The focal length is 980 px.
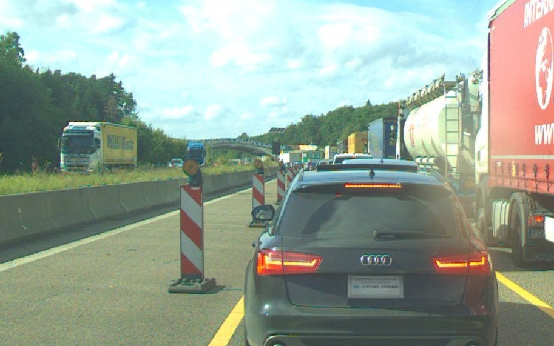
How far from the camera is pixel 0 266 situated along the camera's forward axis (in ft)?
47.1

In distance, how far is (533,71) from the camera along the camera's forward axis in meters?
13.2

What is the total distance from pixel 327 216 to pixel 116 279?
6673 millimetres

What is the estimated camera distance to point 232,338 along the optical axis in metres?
8.56

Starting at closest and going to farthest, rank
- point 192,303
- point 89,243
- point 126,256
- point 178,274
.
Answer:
point 192,303 → point 178,274 → point 126,256 → point 89,243

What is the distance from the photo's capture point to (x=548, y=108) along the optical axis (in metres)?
12.4

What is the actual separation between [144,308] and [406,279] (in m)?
4.59

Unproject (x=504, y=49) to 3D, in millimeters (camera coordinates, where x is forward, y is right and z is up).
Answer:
(15511, 3664, 1902)

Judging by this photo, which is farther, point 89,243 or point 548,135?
point 89,243

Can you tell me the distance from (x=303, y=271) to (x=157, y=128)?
563 cm

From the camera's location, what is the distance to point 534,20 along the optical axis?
13276 millimetres

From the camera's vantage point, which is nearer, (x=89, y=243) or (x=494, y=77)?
(x=494, y=77)

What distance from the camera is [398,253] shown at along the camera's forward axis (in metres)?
6.42

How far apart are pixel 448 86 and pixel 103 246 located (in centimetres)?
1240

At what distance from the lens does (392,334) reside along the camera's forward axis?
20.7 feet

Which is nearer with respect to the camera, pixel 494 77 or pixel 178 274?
pixel 178 274

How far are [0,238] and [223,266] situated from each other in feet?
17.0

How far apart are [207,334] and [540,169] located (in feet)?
19.2

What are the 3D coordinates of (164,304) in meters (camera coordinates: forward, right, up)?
(10.71, -1.19, -1.35)

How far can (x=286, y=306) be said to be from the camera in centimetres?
646

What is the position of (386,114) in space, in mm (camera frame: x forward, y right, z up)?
(56934, 6367, 3233)

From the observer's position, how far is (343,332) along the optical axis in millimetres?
6330

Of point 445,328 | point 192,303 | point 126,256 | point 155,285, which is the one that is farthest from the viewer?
point 126,256
